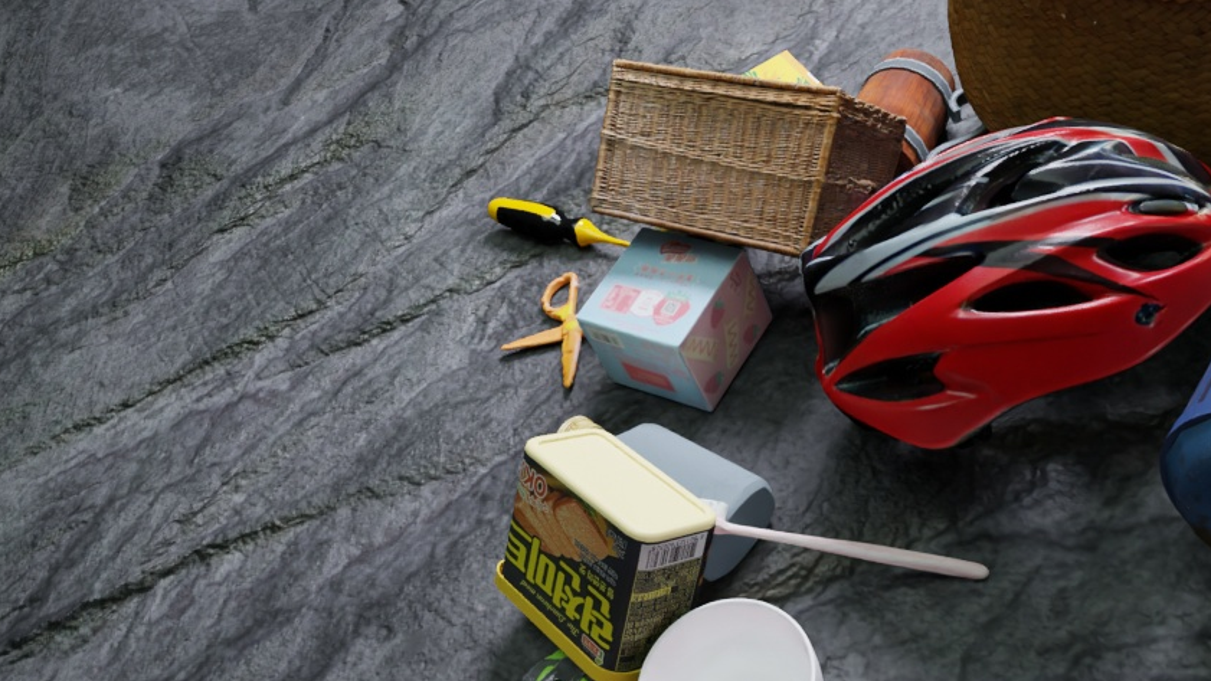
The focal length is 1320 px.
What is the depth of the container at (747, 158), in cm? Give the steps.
Opposite edges: (602, 122), (897, 172)
Real size ≈ 21.2 cm
Size in pixels = √((897 - 602)² + (172 - 122)²) = 299 px
Depth = focal length · real size / size in pixels = 1320 · 21.2 / 299 = 93.6 cm
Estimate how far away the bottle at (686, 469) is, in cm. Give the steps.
Opposite edges: (573, 415), (726, 575)
Real size ≈ 14.6 cm
Size in pixels = √((726 - 573)² + (575 - 415)²) = 221 px
Depth = focal length · real size / size in pixels = 1320 · 14.6 / 221 = 87.2 cm
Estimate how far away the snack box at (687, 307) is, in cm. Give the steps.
Opposite edges: (725, 244), (631, 388)
Real size ≈ 12.4 cm
Size in pixels = √((725 - 631)² + (388 - 244)²) = 172 px
Depth = focal length · real size / size in pixels = 1320 · 12.4 / 172 = 95.2 cm
